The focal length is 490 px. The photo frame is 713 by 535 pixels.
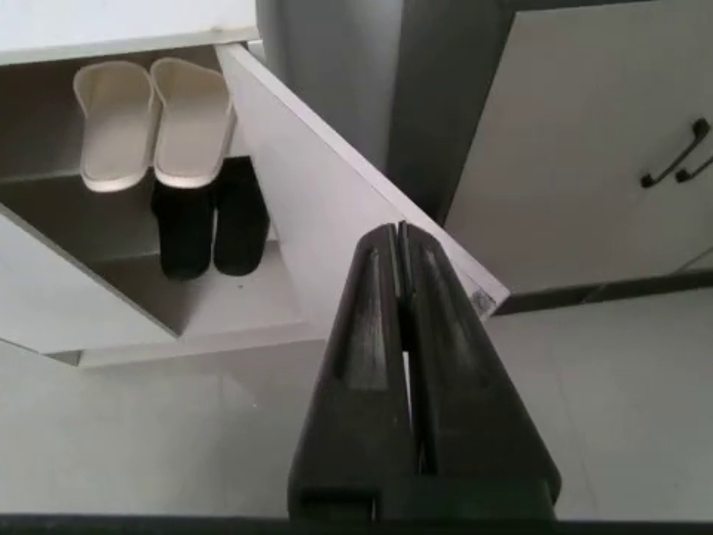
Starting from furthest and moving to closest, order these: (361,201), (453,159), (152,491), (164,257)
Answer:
(152,491), (164,257), (453,159), (361,201)

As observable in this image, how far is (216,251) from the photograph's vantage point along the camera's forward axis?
2.615ft

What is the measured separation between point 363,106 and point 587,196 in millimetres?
438

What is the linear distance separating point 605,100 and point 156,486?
1.105 m

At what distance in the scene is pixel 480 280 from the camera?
0.284m

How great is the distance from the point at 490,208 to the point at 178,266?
49.1 centimetres

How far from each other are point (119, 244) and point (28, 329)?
0.742 feet

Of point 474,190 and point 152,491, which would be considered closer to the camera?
point 474,190

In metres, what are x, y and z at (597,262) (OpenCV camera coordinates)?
(0.458, -0.010, 0.914)

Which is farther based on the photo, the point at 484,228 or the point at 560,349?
the point at 560,349

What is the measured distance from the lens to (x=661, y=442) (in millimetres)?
1089

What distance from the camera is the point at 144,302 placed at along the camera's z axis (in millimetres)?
1012

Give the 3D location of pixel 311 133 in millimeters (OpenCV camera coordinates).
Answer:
(-31, -93, 335)

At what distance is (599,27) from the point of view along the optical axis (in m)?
0.397

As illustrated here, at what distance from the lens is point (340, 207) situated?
1.260ft

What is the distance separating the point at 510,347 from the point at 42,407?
109.4 cm

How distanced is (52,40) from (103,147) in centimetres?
25.1

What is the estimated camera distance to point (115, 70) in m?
0.590

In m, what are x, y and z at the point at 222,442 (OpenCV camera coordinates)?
(-0.301, 0.392, 1.093)

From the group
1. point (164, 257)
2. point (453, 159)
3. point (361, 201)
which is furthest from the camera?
point (164, 257)

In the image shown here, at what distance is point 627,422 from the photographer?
110.4 centimetres

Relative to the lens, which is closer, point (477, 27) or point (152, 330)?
point (477, 27)

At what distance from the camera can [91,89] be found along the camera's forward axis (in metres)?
0.590
